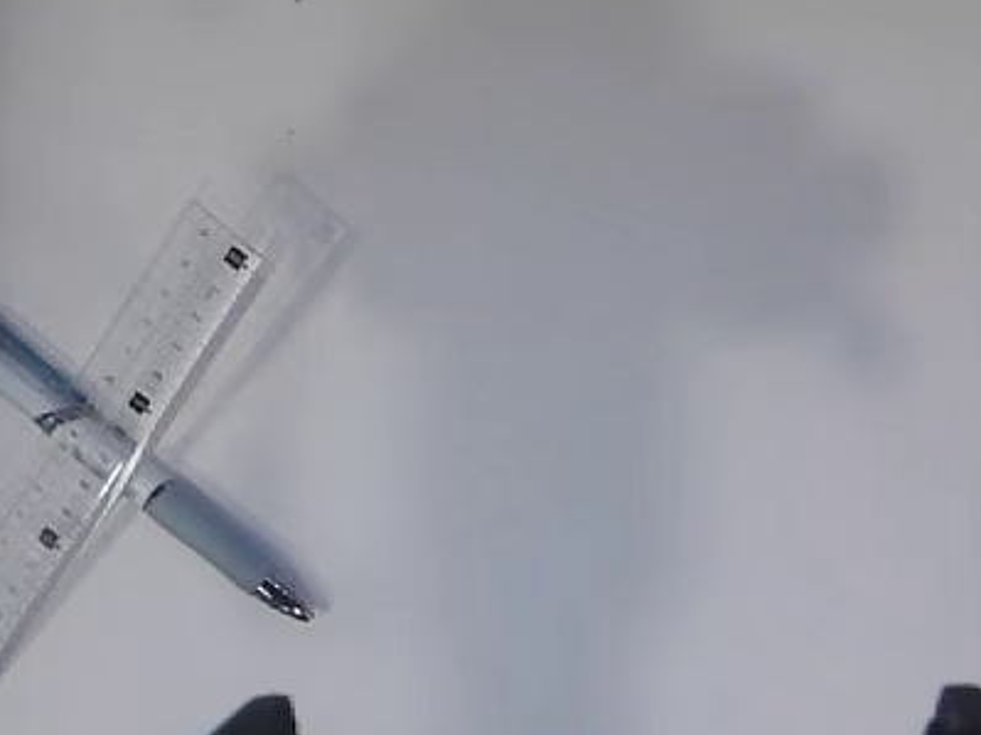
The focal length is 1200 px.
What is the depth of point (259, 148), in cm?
34.0
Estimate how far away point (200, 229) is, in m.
0.342
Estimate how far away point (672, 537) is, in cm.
32.9
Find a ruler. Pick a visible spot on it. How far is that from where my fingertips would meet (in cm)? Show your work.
Where the fingertips would meet: at (602, 724), depth ≈ 12.1 cm
Ruler: at (202, 279), depth ≈ 32.4 cm
Forward = object depth − fingertip depth = 32.4 − 12.1 = 20.3 cm
Right of the fingertips ≈ -10.9 cm
Down from the fingertips ≈ -7.7 cm
Distance = √(forward² + right² + down²) = √(20.3² + (-10.9)² + (-7.7)²) = 24.3 cm
